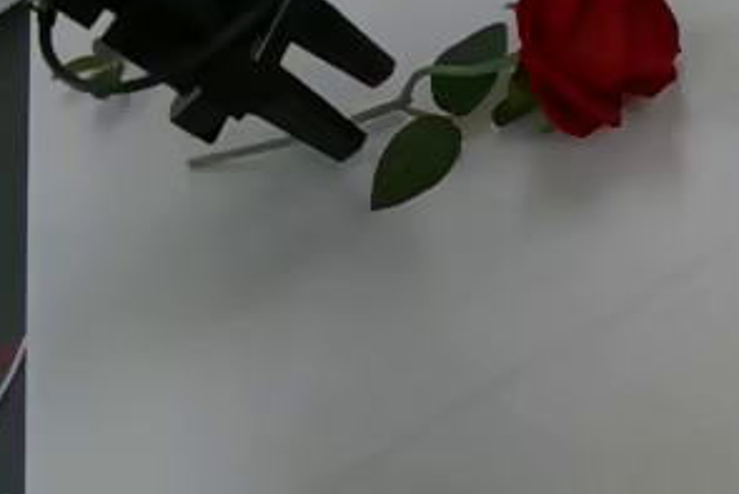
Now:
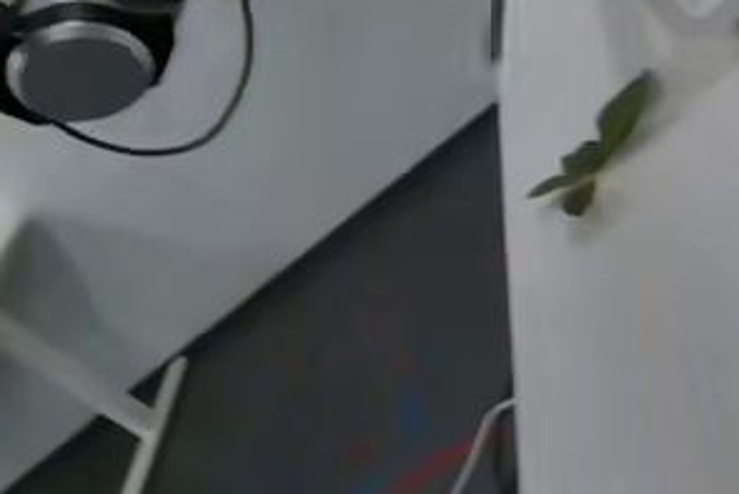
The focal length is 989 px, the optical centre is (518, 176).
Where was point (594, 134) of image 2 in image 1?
hidden
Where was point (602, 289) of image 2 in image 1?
[125, 173]
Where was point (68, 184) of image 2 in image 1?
out of view
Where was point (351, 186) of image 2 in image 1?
out of view
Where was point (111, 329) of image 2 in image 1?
out of view
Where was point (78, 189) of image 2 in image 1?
out of view
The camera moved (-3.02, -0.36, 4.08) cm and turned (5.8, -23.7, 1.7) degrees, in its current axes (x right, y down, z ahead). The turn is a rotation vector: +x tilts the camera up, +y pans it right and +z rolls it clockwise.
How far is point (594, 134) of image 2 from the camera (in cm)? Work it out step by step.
Match in image 1: hidden, so can't triangulate
Depth by eye ~ 75.3 cm
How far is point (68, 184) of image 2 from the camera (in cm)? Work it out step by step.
Match in image 1: out of view, so can't triangulate
Depth by eye ~ 292.9 cm
